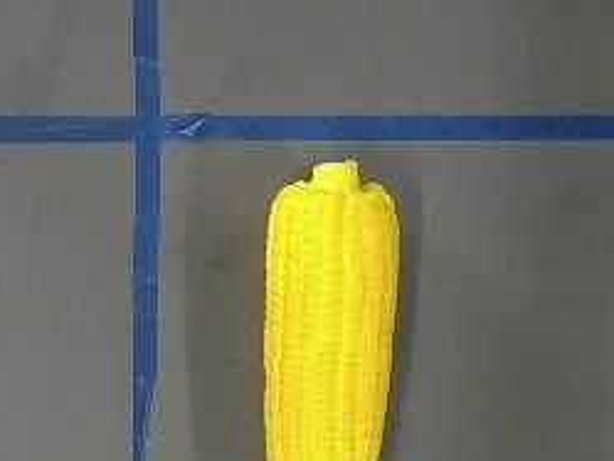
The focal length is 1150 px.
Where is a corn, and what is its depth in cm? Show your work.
Location: (334, 225)
Edges: (265, 388), (386, 392)
Apparent size = √((386 - 265)² + (392 - 388)²) = 121 px
Real size ≈ 4.6 cm
Depth = focal length · real size / apparent size = 1150 · 4.6 / 121 = 43.7 cm
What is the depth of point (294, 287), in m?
0.43
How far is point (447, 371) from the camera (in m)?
0.48
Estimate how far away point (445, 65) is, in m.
0.45
